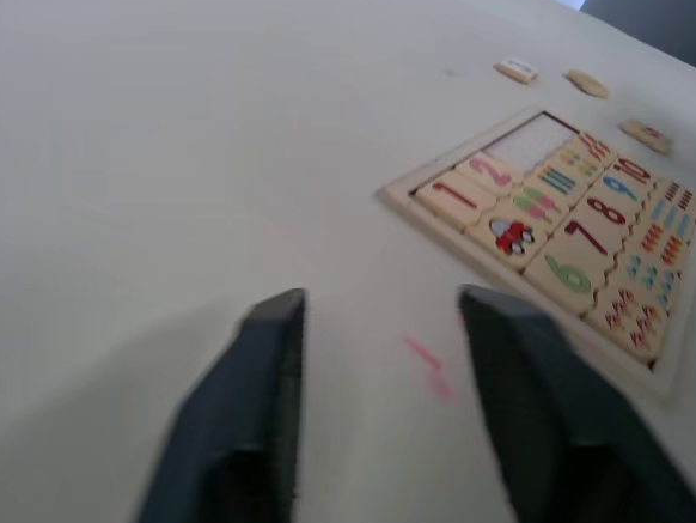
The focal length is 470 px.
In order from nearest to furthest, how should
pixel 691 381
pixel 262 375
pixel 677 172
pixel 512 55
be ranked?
pixel 262 375
pixel 691 381
pixel 677 172
pixel 512 55

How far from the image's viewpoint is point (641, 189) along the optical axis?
0.277m

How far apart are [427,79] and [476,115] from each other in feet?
0.140

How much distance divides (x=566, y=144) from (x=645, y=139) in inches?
4.16

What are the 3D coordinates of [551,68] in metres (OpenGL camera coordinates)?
(0.179, 0.169, -0.410)

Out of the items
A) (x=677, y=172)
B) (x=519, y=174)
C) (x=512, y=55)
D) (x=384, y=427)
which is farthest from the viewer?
(x=512, y=55)

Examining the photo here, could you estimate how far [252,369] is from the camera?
0.068m

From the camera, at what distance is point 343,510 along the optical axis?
0.108 meters

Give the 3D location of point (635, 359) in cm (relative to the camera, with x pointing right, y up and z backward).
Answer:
(10.5, -3.6, -17.4)

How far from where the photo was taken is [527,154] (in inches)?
10.45

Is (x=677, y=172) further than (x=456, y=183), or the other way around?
(x=677, y=172)

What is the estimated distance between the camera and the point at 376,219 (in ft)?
0.614

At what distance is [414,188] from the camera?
208mm

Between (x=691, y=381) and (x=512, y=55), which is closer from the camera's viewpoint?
(x=691, y=381)

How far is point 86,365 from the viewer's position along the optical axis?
0.112m

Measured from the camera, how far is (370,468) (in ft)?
0.382

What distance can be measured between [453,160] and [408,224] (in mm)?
64

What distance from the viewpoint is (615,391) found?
6.5 centimetres

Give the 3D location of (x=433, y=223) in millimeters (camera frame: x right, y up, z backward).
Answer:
(35, 16, -194)

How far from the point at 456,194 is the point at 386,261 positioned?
0.198ft

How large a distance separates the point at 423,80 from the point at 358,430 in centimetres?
24.5

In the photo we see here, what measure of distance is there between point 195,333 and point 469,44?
354 mm

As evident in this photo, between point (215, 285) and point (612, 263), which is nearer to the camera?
point (215, 285)
